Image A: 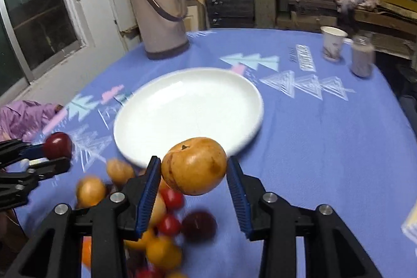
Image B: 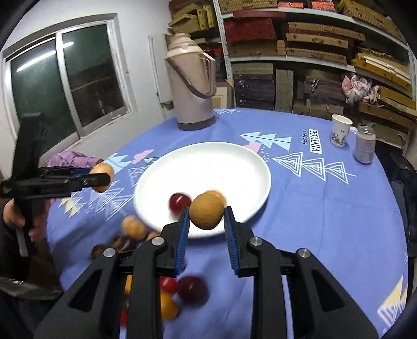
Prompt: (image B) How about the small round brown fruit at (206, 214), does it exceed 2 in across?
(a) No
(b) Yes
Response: a

